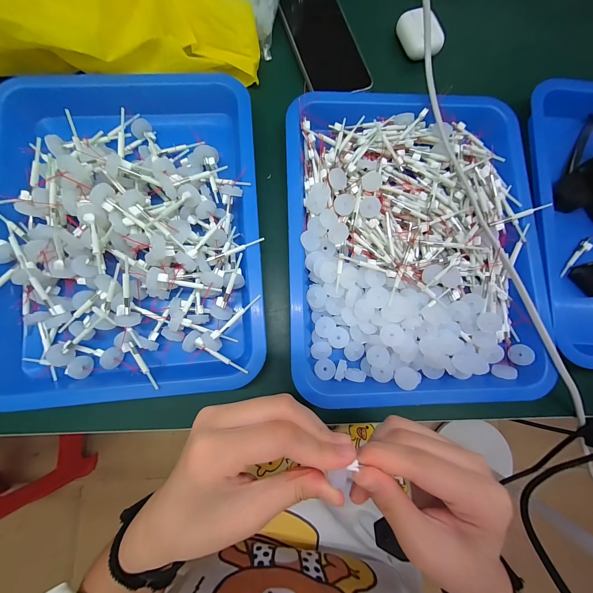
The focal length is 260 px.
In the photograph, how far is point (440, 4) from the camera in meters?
0.399

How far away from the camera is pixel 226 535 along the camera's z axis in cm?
14.5

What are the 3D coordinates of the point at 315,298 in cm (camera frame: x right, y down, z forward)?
(1.9, 0.2, 25.7)

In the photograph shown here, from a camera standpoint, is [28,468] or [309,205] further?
[28,468]

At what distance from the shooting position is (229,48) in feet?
0.971

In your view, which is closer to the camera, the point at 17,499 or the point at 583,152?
the point at 583,152

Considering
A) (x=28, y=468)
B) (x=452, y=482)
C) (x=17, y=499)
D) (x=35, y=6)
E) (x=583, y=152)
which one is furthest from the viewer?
(x=28, y=468)

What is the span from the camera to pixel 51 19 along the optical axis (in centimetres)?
24.1

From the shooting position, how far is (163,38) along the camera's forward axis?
28.2cm

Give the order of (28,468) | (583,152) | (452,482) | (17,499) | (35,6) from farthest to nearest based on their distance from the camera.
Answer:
(28,468) → (17,499) → (583,152) → (35,6) → (452,482)

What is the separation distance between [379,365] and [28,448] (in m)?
1.319

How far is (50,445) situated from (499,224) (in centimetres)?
145.6

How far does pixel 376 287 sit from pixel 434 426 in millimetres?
1015

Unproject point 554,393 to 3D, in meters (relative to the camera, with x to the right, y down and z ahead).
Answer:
(0.269, 0.102, 0.273)

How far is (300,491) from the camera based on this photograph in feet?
0.493

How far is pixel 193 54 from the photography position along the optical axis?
304 millimetres

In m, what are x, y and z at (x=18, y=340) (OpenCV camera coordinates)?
(-0.272, 0.043, 0.257)

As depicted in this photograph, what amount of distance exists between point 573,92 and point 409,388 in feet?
1.271

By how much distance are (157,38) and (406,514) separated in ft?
1.539

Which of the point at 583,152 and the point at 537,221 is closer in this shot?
the point at 537,221

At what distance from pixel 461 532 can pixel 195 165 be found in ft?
1.189

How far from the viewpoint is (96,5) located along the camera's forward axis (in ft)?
0.811

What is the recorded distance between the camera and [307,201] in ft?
0.886
